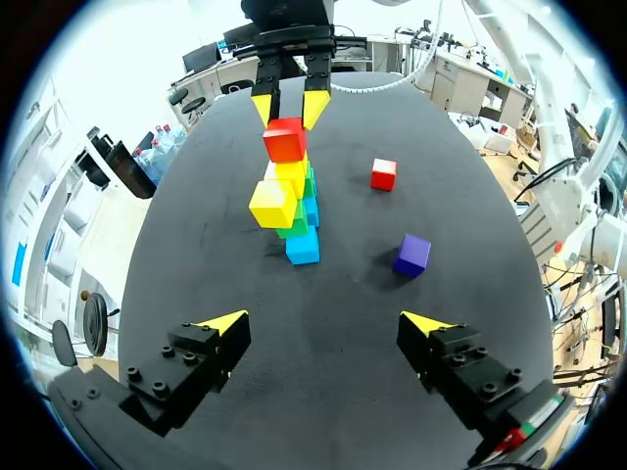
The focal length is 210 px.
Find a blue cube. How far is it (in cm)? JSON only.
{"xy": [301, 249], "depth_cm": 20.3}
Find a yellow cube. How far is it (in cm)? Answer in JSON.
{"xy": [272, 201], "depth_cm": 15.9}
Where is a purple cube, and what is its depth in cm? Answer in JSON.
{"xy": [412, 258], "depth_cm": 18.7}
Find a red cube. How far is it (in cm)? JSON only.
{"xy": [384, 168], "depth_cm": 24.7}
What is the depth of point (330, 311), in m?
0.200
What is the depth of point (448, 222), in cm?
23.6
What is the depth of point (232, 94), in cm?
56.0
